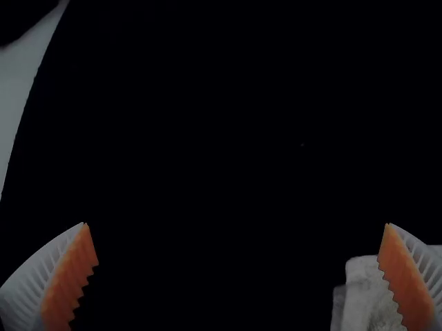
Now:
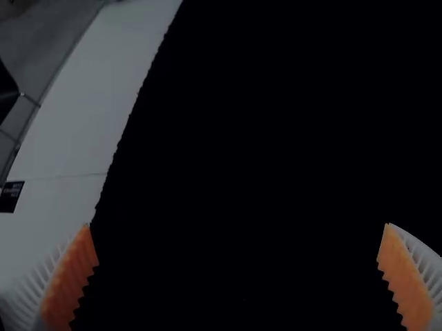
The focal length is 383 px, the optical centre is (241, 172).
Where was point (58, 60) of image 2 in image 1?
out of view
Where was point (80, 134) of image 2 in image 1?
out of view
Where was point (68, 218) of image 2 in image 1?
out of view
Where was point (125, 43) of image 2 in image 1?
[5, 91]
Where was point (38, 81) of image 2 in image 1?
out of view
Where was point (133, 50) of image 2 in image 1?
[12, 98]
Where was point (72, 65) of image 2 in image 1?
out of view
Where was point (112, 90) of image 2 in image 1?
out of view
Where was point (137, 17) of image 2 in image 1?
[16, 63]
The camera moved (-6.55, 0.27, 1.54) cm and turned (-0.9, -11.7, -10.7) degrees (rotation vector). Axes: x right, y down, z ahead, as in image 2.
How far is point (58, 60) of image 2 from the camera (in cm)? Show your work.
In image 1: out of view, so can't triangulate
Depth: about 228.2 cm
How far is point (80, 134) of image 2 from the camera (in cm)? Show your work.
In image 1: out of view, so can't triangulate
Depth: about 43.6 cm
